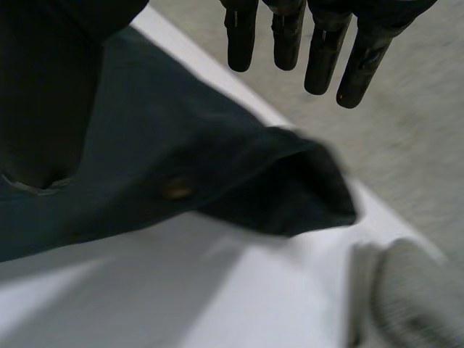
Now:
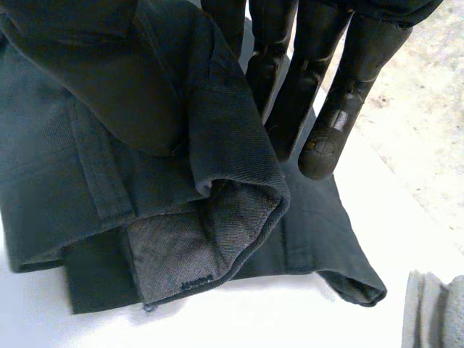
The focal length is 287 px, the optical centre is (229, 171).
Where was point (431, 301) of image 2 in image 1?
[372, 269]
